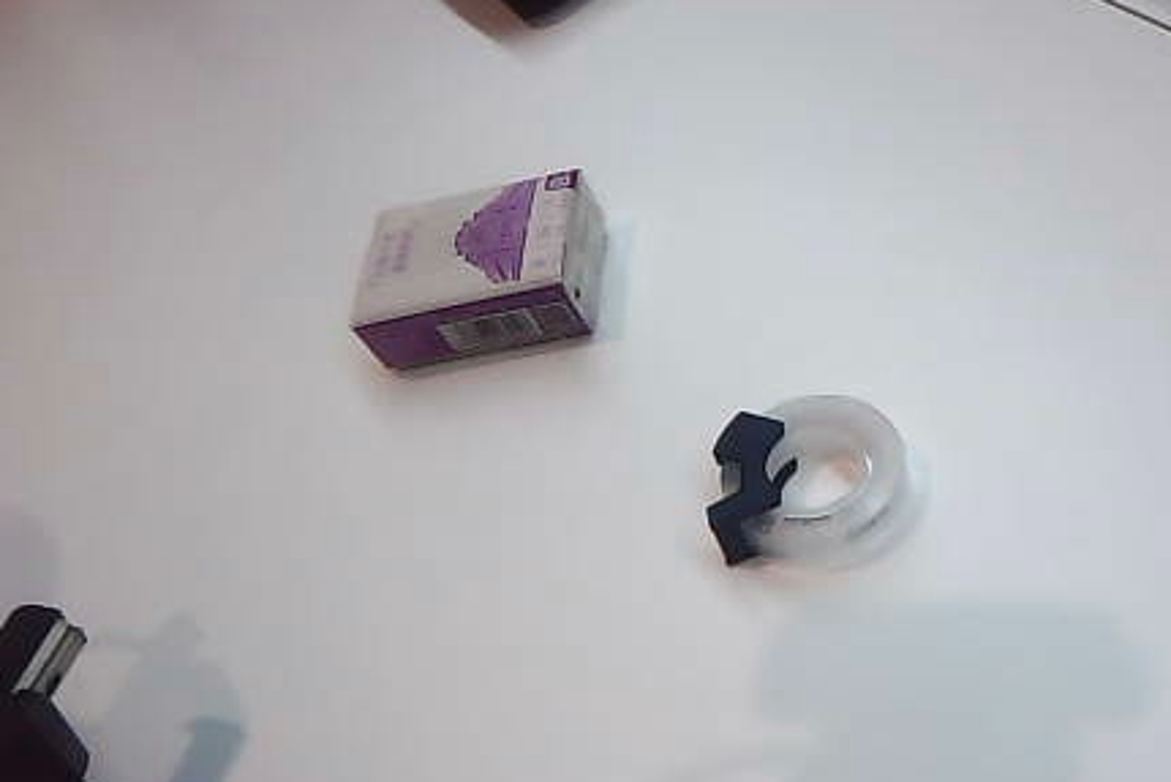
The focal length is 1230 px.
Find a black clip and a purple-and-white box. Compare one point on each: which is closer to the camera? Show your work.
Black clip: pixel (744, 483), depth ~ 32.3 cm
Purple-and-white box: pixel (480, 273), depth ~ 39.0 cm
Depths: 32.3 < 39.0
Closer: black clip
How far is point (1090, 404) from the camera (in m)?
0.325
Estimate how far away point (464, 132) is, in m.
0.493
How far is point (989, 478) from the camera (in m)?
0.322
